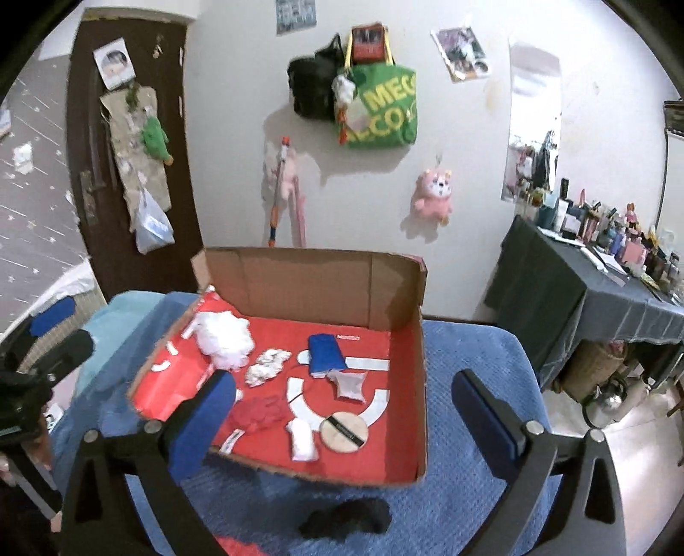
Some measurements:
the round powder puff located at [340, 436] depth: 11 inches.
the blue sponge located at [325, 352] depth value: 15 inches.
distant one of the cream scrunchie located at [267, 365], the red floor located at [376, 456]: The cream scrunchie.
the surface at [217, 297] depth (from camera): 17 inches.
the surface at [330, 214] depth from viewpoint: 51 inches.
